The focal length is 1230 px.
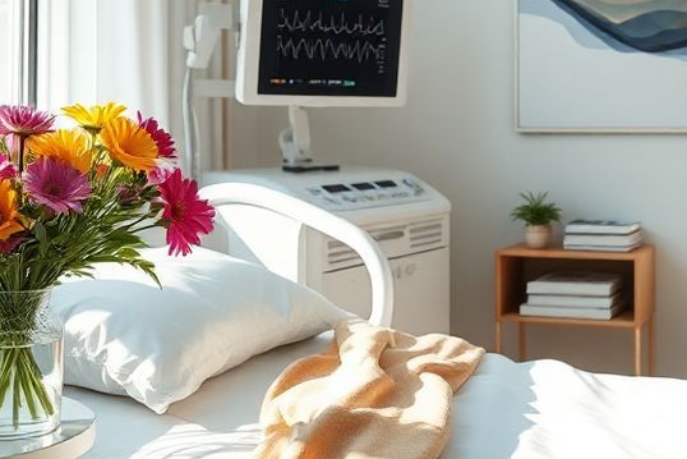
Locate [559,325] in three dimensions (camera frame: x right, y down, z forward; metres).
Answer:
(0.71, 0.31, 3.99)

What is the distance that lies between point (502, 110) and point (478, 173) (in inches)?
9.0

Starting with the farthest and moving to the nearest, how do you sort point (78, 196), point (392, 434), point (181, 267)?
1. point (181, 267)
2. point (392, 434)
3. point (78, 196)

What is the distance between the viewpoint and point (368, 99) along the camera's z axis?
367 centimetres

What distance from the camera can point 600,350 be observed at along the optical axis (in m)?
4.03

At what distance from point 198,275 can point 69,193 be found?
2.61ft

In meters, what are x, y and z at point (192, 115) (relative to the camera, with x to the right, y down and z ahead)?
(-0.43, -0.32, 3.49)

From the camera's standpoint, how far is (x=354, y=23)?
3.60m

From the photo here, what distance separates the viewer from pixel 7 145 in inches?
60.5

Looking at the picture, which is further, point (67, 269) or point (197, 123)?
point (197, 123)

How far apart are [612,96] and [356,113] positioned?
2.95 feet

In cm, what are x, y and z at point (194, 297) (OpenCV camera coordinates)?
(-25, 11, 213)

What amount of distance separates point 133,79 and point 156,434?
1.68 metres

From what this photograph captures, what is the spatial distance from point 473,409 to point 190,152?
66.0 inches

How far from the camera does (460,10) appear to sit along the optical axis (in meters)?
4.10

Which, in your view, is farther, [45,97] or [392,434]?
[45,97]

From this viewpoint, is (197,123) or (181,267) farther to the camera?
(197,123)

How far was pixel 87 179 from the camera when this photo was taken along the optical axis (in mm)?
1492

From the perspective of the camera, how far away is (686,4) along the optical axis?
3.80m

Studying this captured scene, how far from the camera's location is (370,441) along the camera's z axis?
1708 mm

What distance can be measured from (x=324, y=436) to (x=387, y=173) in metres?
2.10

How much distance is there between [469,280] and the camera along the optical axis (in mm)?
4172

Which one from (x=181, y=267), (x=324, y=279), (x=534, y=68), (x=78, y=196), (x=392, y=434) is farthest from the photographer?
(x=534, y=68)
